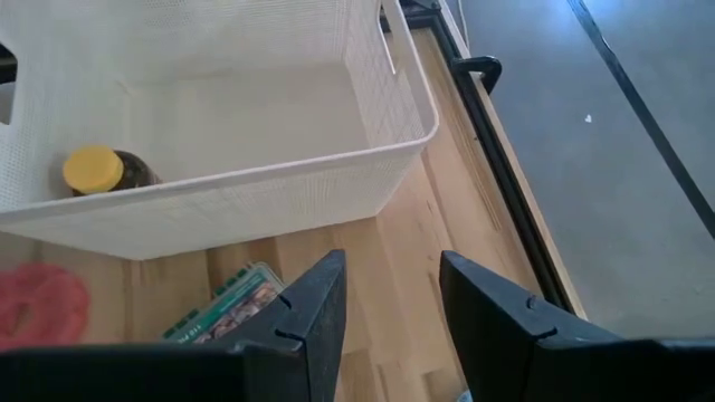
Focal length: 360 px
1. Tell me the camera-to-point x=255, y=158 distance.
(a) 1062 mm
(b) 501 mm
b
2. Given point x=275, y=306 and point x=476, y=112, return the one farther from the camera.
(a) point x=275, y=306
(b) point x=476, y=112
b
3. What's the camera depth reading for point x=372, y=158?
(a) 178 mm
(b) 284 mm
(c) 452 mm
b
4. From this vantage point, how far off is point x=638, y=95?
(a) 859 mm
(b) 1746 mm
b
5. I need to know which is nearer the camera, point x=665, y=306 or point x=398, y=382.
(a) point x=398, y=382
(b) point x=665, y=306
a
